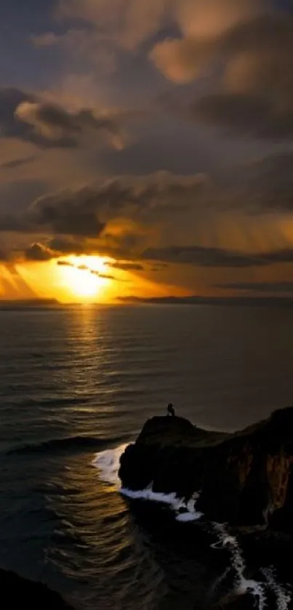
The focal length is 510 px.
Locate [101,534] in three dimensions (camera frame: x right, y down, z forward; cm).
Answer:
(-390, 1990, 4388)

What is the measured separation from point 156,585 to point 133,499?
48.3 ft

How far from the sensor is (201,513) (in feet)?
148

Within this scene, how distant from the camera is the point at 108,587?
3600 cm

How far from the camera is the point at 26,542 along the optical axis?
42594mm

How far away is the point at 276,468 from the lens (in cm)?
4028

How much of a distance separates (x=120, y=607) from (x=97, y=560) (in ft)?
21.8

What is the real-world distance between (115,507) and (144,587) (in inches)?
525

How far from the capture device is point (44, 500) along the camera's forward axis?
2003 inches

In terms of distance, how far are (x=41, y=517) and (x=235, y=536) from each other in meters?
18.2

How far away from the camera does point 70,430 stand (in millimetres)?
76875

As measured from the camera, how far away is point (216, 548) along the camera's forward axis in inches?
1553

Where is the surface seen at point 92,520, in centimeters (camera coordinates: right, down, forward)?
(-492, 1973, 4628)

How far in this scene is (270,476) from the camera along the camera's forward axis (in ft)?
134

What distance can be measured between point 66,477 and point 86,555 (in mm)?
17576

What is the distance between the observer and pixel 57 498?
5141cm

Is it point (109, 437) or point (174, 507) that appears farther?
point (109, 437)

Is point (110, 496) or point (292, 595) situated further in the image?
point (110, 496)

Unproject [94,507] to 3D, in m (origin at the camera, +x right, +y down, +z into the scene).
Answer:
(-4.98, 19.59, 48.91)

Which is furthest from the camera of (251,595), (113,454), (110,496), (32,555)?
(113,454)

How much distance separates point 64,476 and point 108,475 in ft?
16.6

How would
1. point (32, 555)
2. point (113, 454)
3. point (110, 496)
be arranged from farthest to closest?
point (113, 454) > point (110, 496) > point (32, 555)

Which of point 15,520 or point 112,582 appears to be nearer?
point 112,582
